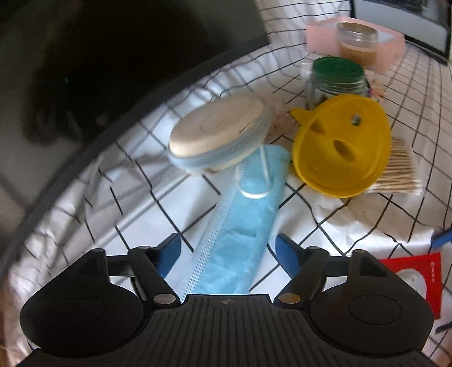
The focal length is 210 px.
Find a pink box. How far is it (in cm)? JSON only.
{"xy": [321, 33], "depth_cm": 32.4}
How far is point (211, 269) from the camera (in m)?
0.14
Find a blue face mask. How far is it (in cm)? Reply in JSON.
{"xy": [228, 254], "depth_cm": 14.7}
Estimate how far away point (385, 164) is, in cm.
14.9
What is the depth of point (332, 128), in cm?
17.2
